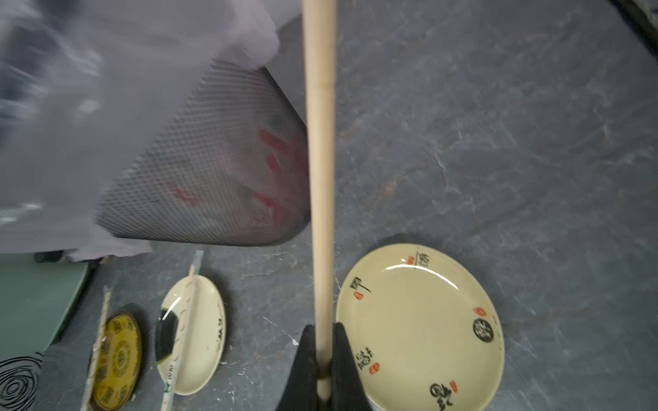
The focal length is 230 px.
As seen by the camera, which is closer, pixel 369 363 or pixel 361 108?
pixel 369 363

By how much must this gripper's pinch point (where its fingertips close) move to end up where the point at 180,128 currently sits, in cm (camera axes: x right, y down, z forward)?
(-8.9, -9.5, 4.8)

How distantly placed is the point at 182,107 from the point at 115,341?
51.7 cm

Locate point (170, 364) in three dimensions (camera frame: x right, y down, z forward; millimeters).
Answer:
(-223, 220, 338)

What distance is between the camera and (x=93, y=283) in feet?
1.709

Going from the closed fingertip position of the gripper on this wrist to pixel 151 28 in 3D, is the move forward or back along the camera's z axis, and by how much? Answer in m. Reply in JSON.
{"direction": "forward", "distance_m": 0.027}

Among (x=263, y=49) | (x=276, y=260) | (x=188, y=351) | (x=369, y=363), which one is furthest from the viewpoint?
(x=188, y=351)

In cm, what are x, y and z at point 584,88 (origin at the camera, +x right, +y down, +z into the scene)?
(25.8, -10.6, 22.6)

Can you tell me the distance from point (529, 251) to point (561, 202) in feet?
0.169

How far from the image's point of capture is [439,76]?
29.1 centimetres

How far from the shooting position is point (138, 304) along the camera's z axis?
0.436m

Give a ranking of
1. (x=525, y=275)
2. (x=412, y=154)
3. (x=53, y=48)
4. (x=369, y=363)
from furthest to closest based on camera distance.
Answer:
(x=412, y=154), (x=369, y=363), (x=525, y=275), (x=53, y=48)

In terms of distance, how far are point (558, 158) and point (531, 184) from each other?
0.033 m

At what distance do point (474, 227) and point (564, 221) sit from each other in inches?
2.76

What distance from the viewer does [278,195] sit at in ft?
0.795

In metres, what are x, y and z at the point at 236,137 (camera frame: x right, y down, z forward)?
(-0.067, -0.049, 0.179)

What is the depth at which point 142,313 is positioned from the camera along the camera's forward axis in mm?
427

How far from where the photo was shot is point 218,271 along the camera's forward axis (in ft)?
1.221

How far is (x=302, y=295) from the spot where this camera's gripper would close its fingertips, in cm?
21.4

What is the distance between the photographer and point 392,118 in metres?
0.305

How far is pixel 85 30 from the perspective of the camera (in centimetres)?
10.2

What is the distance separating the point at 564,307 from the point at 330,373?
0.239 metres

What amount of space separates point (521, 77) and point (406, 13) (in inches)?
7.17

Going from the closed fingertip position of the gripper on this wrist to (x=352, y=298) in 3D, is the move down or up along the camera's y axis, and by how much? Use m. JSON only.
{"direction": "down", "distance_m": 0.049}

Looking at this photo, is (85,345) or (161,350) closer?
(161,350)

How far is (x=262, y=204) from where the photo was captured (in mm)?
228

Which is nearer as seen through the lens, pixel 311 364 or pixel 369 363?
pixel 311 364
